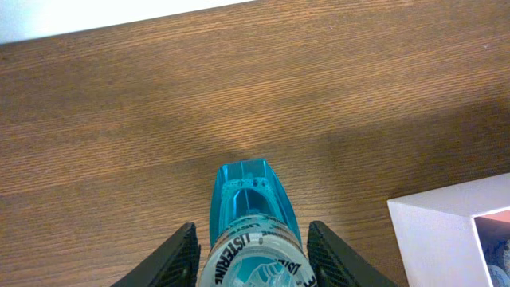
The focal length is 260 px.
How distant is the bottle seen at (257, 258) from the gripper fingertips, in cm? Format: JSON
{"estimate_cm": 2.8}
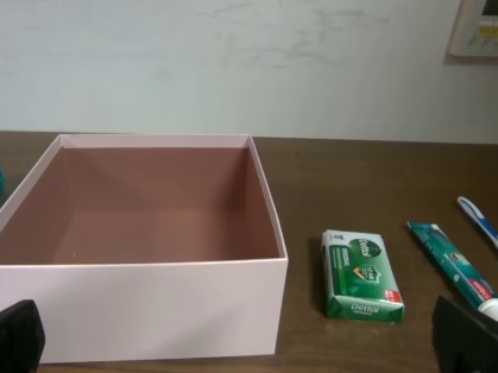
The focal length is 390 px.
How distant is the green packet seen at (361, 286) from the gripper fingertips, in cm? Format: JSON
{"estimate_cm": 24.0}
